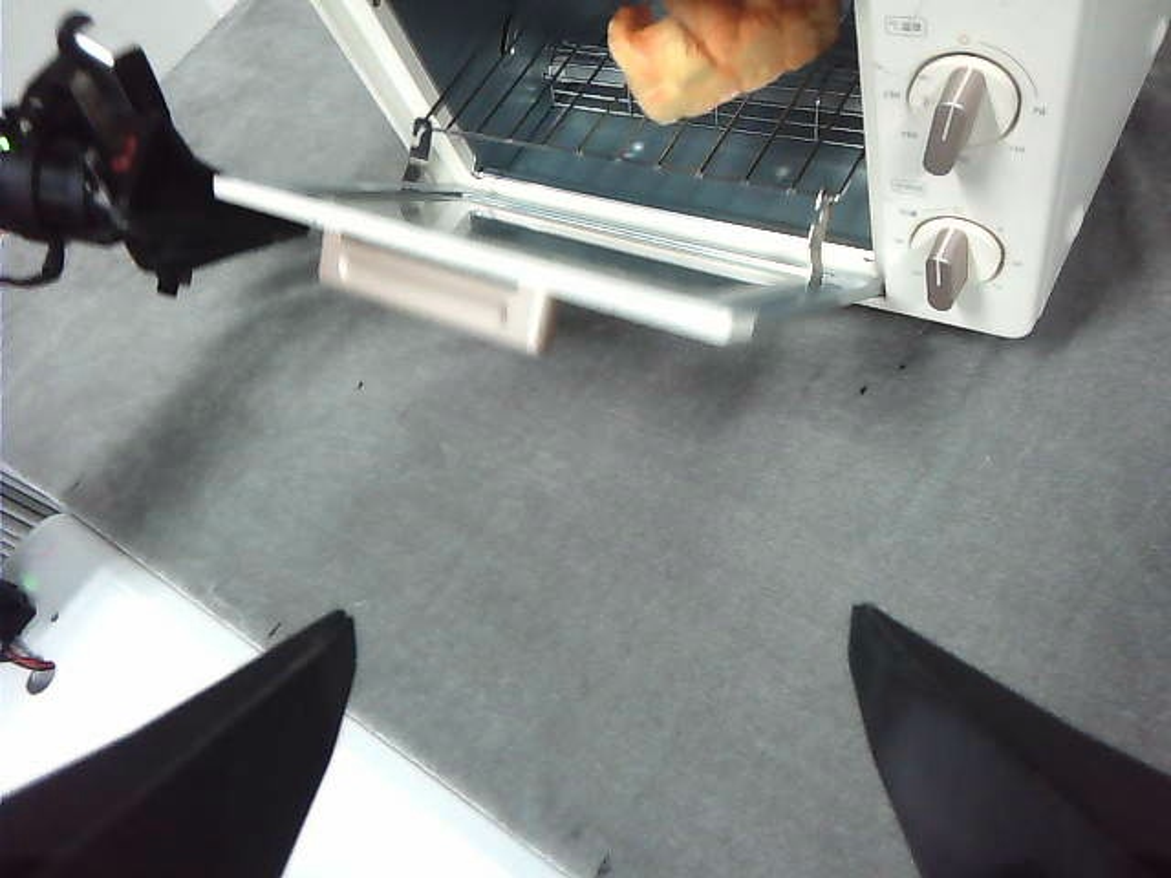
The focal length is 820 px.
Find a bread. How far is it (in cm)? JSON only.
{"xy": [723, 44], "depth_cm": 31.3}
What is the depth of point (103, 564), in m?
0.513
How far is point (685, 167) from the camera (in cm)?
49.9
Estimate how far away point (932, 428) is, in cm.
38.6
